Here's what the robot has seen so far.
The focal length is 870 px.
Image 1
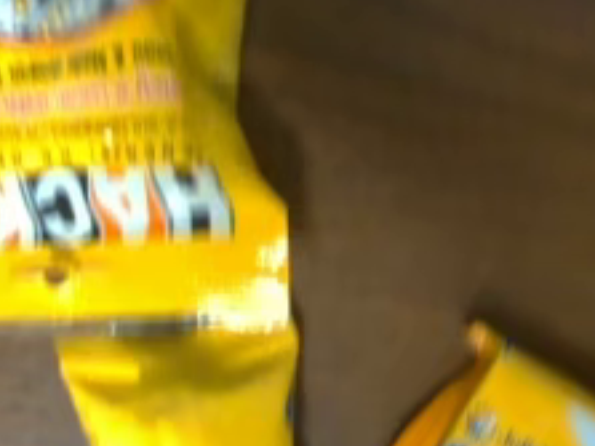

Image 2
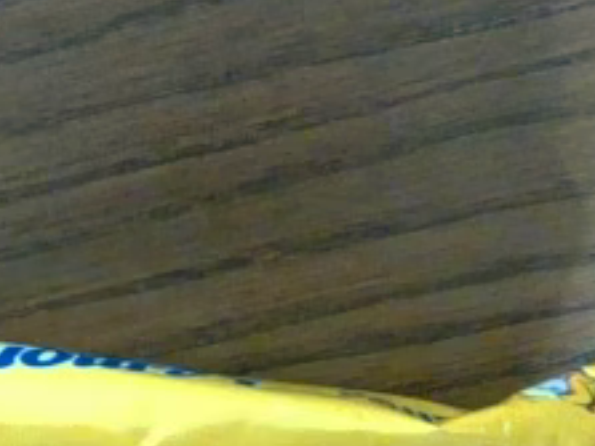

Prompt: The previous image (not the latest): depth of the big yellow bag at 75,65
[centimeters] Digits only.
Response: 22.1

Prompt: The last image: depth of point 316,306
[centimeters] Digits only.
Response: 9.2

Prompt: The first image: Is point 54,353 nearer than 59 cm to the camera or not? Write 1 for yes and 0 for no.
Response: 1

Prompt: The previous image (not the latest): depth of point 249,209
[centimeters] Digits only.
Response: 22.3

